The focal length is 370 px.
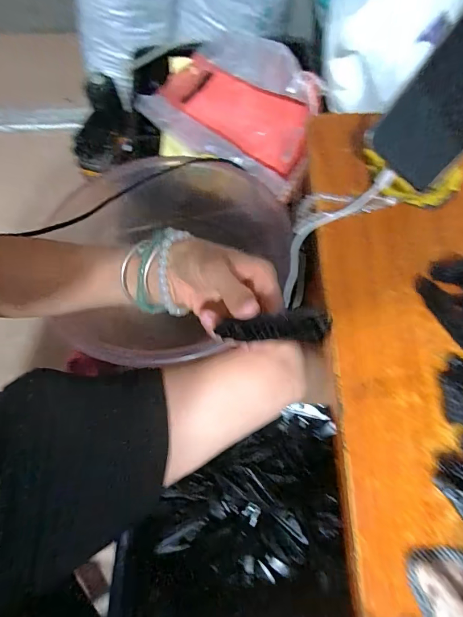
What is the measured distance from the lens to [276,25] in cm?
92.5

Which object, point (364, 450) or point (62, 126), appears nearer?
point (364, 450)

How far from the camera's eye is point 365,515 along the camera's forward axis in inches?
10.05

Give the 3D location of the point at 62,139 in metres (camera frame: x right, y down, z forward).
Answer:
(-0.518, -0.523, 1.301)

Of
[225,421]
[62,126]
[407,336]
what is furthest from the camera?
[62,126]

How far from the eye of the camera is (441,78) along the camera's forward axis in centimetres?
29.4

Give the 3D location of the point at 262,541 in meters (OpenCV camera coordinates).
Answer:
(0.048, 0.340, 0.520)

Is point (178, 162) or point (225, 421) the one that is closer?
point (225, 421)

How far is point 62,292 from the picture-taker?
0.34 meters

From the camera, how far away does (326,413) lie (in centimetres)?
58.9

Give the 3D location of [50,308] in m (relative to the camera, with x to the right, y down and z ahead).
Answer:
(-0.155, 0.003, 0.352)

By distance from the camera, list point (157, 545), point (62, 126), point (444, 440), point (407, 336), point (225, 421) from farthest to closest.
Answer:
point (62, 126) → point (157, 545) → point (225, 421) → point (407, 336) → point (444, 440)

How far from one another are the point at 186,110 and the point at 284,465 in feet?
2.45

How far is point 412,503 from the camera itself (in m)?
0.26

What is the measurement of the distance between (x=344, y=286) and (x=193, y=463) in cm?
27.3

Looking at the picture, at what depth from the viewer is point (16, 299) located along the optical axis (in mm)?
347

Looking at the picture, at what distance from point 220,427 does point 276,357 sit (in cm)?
10.3

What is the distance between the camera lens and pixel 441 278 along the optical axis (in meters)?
0.32

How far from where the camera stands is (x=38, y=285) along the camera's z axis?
1.141 feet

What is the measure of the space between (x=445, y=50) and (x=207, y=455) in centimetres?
45.3

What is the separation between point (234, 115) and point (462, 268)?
0.65 meters

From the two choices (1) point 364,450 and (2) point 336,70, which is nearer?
(1) point 364,450

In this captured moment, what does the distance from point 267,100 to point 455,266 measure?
615mm
